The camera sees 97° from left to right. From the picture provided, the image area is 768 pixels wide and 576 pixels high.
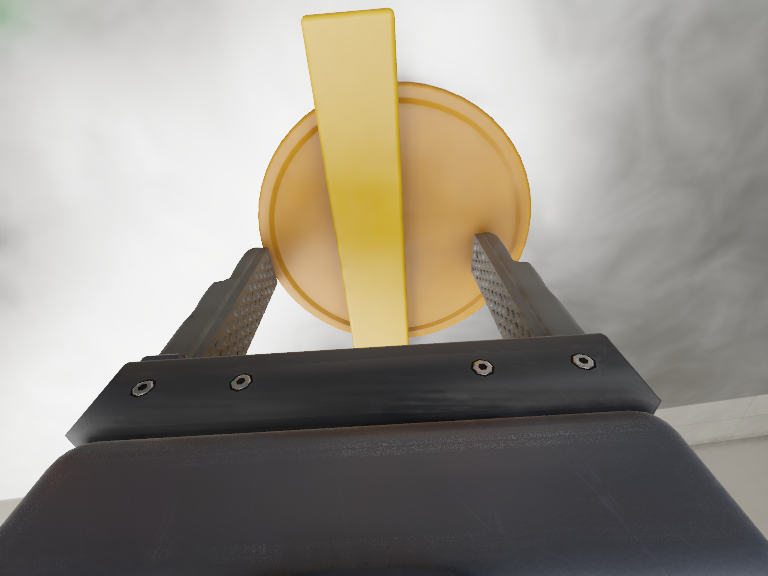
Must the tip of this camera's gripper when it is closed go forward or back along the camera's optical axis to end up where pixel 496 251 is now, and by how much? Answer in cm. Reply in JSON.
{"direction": "back", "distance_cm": 2.3}

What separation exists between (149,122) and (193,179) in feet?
0.10

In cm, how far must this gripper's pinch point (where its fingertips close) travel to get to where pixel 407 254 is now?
1.7

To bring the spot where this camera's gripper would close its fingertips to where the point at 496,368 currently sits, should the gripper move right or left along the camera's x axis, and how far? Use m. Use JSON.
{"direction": "right", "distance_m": 0.029}

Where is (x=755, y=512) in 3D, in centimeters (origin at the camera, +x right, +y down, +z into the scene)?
(169.6, 102.5, 156.4)

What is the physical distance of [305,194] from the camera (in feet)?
0.48

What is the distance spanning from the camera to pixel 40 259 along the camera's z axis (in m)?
0.21

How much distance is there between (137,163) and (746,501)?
2549 millimetres

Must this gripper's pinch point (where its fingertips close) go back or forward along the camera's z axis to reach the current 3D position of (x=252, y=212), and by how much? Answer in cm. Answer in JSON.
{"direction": "forward", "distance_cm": 3.8}

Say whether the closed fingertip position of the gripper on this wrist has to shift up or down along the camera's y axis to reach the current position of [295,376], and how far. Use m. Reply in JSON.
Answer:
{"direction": "down", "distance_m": 0.033}

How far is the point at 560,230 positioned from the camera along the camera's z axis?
0.21 m

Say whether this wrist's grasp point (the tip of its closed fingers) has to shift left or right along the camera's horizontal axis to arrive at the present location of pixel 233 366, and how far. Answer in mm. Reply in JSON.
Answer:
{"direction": "left", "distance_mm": 28}

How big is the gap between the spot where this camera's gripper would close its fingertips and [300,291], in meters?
0.04

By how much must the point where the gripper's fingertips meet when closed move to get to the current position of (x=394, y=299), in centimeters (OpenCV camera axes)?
(1.1, 2.0, 0.4)

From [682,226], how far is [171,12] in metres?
0.30

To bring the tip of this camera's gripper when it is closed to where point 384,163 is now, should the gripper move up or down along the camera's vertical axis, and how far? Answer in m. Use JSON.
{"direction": "up", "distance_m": 0.034}

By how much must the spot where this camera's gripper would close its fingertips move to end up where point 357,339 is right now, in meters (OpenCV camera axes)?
(-0.008, 0.041, 0.017)

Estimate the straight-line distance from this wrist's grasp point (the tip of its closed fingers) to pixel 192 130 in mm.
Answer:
116

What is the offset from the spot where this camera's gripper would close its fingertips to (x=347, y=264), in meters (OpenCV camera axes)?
(-0.011, 0.003, -0.008)

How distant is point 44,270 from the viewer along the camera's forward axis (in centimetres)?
21.9
